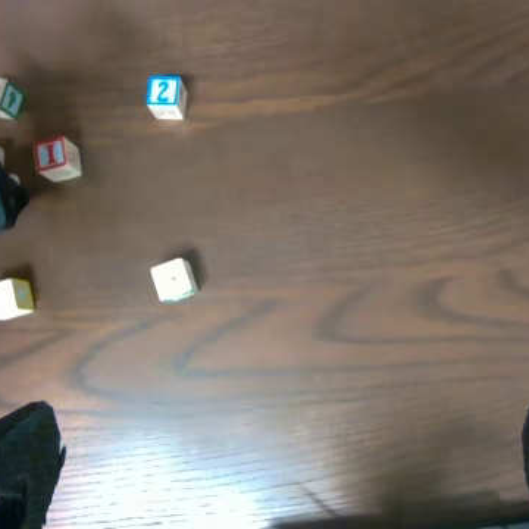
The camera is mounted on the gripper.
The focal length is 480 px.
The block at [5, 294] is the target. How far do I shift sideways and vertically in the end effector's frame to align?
Left by 25.1 centimeters, down by 13.1 centimeters.
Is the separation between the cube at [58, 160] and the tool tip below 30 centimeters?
No.
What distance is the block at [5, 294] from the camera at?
42.4 centimeters.
